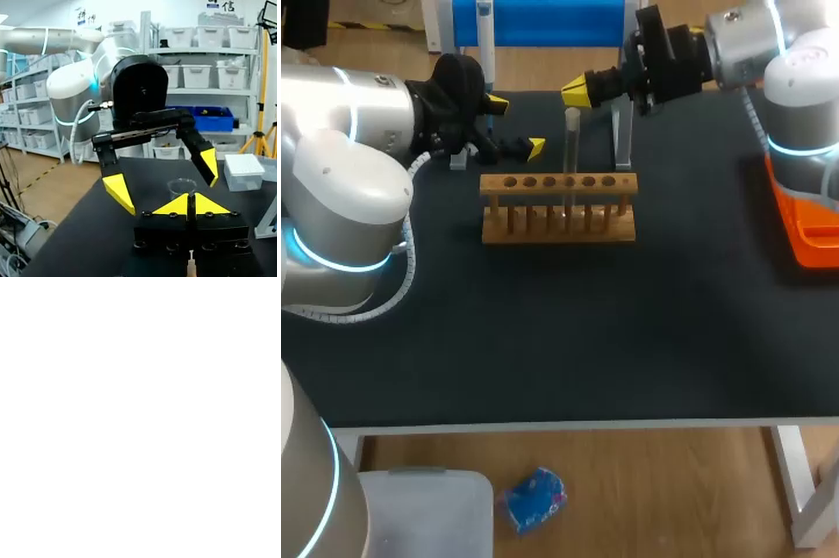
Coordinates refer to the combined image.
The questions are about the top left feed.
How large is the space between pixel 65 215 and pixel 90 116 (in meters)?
1.515

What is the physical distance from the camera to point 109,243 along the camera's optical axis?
1.173 feet

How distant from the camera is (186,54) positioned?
1969 mm

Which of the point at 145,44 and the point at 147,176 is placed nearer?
the point at 147,176

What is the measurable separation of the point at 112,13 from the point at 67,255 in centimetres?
279.8

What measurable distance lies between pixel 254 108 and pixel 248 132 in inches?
17.01

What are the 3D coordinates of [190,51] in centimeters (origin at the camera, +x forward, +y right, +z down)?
(158.6, 47.5, -84.7)

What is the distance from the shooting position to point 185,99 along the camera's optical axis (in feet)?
7.421

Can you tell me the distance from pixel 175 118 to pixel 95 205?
1.269 ft

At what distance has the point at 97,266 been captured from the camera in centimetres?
29.8

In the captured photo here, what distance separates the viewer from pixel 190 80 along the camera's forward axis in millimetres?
1680

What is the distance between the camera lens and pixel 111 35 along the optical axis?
73.45 inches

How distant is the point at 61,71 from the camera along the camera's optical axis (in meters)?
0.323

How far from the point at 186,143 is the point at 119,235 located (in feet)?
0.964

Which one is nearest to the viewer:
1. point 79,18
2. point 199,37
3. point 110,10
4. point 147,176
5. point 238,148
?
point 147,176

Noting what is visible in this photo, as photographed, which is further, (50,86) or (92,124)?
(92,124)

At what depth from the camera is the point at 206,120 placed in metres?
1.656

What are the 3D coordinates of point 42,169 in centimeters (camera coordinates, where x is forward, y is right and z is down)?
(246.6, -148.6, 46.3)

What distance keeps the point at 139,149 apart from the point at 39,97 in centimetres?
172.3

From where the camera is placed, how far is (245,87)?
1790mm

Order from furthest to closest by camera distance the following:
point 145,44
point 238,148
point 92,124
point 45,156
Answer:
point 45,156
point 238,148
point 145,44
point 92,124

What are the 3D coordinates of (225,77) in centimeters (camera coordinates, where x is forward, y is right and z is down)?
(152.7, 80.0, -59.3)

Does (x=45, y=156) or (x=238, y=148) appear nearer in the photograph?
(x=238, y=148)
